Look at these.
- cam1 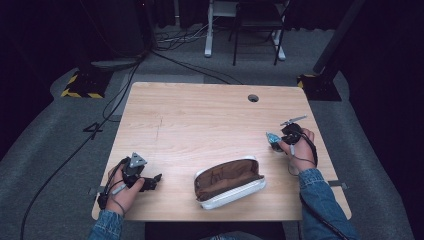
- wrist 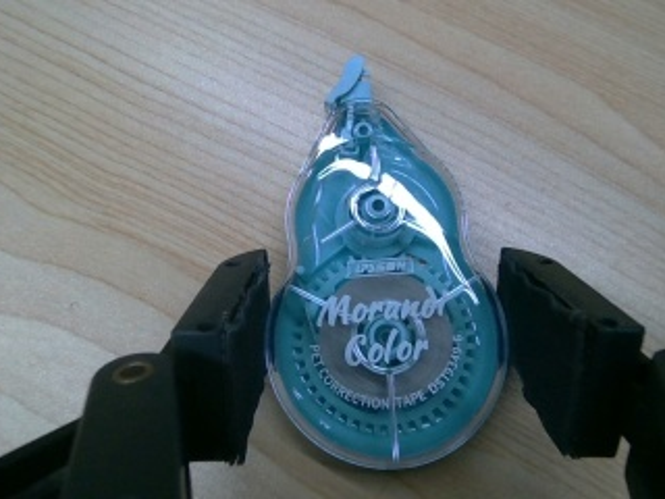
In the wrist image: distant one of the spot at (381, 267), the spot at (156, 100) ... the spot at (156, 100)
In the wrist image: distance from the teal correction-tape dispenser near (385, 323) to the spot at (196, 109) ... 3 in
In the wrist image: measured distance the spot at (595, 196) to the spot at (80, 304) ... 5 in
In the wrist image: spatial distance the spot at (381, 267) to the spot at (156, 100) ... 3 in
